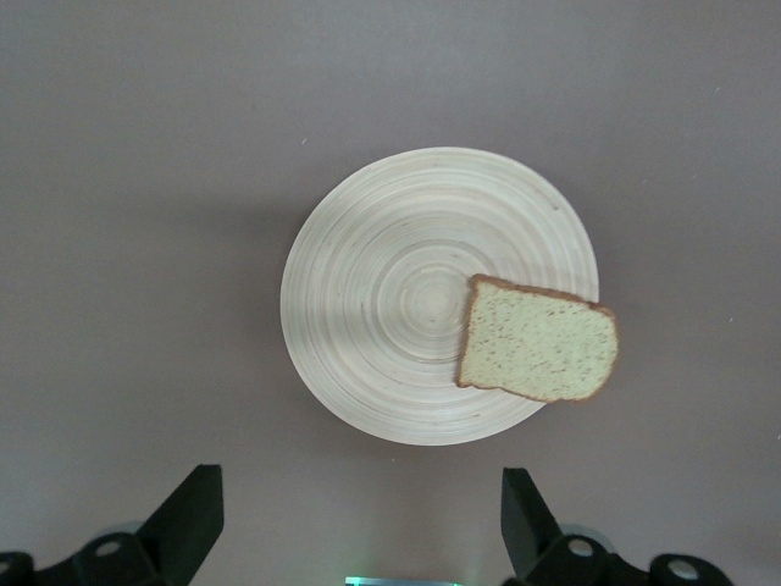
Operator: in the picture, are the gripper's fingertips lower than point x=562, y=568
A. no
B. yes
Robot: A.
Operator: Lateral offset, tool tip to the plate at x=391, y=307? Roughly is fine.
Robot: Right by 7mm.
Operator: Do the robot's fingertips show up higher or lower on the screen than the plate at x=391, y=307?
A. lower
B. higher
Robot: A.
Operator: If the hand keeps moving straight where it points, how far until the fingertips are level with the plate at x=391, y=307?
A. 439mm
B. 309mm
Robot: B.
